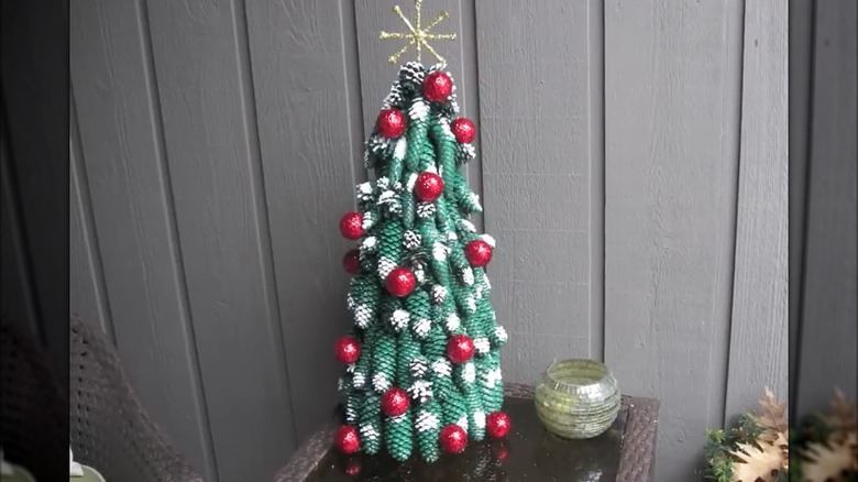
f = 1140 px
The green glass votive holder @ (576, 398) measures 0.4 feet across.
